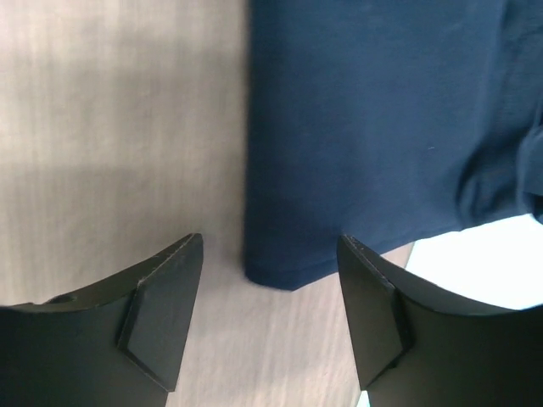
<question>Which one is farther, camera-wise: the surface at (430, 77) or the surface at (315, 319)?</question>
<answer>surface at (315, 319)</answer>
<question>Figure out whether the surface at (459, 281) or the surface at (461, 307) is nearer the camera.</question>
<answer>surface at (461, 307)</answer>
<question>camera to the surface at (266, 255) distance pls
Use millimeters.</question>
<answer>161</answer>
